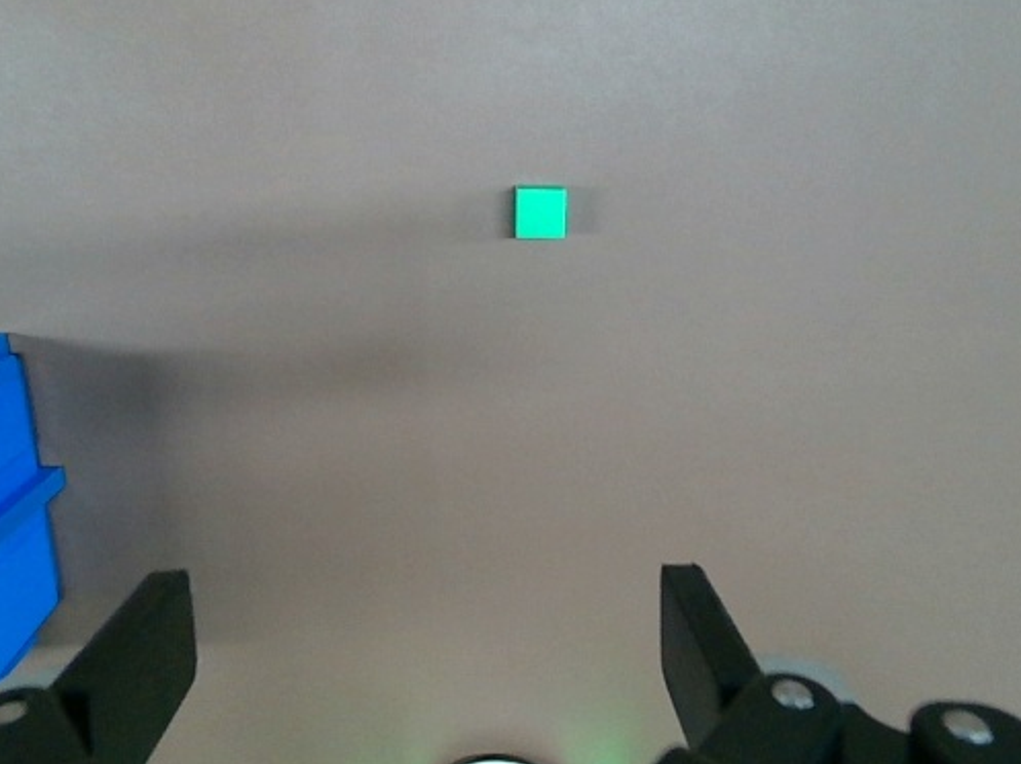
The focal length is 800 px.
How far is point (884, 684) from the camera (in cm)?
68.6
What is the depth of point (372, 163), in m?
0.591
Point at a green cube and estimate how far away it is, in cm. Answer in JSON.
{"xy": [541, 214], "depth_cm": 56.0}
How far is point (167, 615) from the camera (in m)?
0.137
